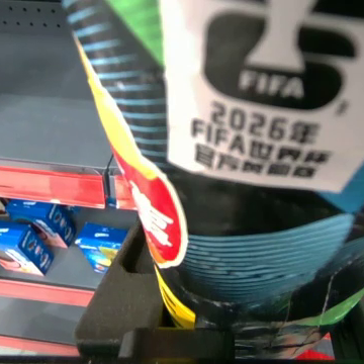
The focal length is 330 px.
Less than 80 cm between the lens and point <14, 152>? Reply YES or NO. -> YES
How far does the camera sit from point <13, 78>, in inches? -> 21.1
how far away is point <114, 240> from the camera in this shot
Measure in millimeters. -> 669
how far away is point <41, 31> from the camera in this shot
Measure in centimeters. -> 61.2
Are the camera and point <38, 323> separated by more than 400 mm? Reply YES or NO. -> YES
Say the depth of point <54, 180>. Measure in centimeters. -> 41.7
